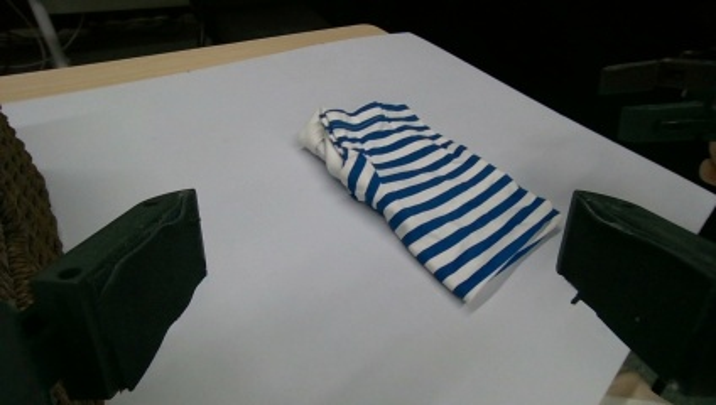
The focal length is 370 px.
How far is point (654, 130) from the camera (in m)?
0.243
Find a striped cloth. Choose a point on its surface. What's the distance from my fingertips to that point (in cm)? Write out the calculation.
Where the fingertips would meet: pixel (390, 209), depth ≈ 11.2 cm
Striped cloth: pixel (431, 191), depth ≈ 32.8 cm
Forward = object depth - fingertip depth = 32.8 - 11.2 = 21.6 cm
Right of the fingertips ≈ 5.6 cm
Down from the fingertips ≈ -1.2 cm
Total distance = sqrt(forward^2 + right^2 + down^2) = sqrt(21.6^2 + 5.6^2 + (-1.2)^2) = 22.3 cm
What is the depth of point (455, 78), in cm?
54.6
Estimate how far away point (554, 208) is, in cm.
33.5
